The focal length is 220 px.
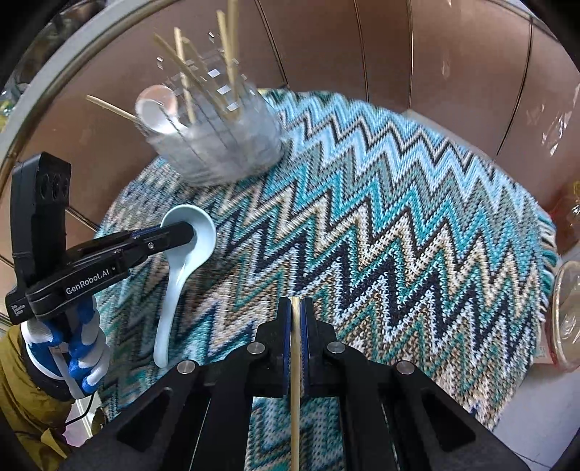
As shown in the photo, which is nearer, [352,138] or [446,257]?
[446,257]

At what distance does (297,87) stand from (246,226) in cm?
44.9

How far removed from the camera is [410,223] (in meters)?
0.18

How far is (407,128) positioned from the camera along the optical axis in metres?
0.23

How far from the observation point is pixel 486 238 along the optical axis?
151 mm

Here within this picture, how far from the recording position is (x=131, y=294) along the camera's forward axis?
0.726ft

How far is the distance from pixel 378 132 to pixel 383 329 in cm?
22.2

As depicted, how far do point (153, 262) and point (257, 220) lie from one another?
141mm

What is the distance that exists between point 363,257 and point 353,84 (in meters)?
0.64

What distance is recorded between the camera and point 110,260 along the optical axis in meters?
0.10

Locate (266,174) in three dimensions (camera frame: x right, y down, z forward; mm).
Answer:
(-32, -83, 246)

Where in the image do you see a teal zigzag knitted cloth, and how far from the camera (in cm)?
(381, 225), 18.5 cm

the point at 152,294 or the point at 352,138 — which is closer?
the point at 152,294

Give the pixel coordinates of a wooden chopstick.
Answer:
[295,380]

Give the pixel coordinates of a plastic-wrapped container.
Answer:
[565, 319]

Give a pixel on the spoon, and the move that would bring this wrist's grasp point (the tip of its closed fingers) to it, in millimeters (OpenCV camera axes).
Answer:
(189, 249), offset (-91, -34, 46)

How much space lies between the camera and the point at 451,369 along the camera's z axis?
117mm

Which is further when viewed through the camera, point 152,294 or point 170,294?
point 152,294

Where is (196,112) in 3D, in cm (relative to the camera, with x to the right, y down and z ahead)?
(-8.8, -12.0, 15.9)

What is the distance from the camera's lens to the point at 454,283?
0.479 ft

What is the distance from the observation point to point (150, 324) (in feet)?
0.65
